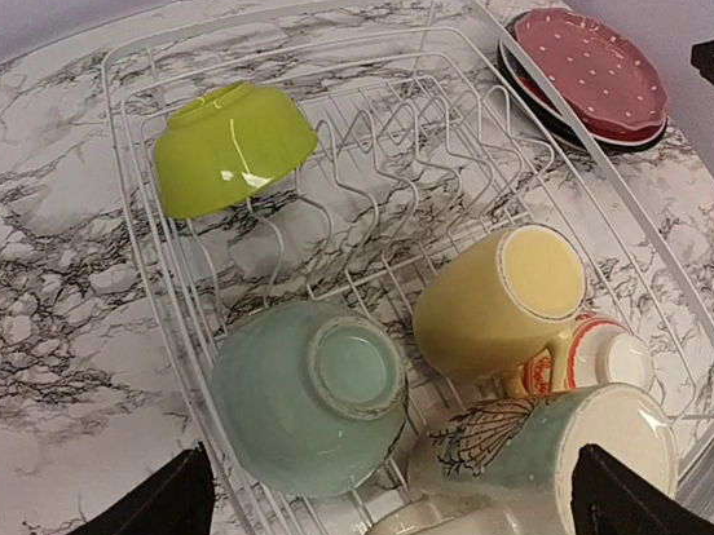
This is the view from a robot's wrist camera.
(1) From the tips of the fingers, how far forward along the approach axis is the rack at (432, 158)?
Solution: 33.2cm
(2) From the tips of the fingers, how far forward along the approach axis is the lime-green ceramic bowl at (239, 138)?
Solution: 16.8cm
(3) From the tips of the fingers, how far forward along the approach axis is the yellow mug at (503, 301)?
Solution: 11.3cm
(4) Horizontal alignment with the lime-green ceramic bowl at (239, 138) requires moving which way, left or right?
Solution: left
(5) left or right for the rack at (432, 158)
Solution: right
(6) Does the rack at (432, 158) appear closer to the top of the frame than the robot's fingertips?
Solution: yes
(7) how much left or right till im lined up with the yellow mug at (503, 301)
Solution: right by 5.5cm
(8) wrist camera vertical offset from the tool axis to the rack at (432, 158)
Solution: up by 0.1cm
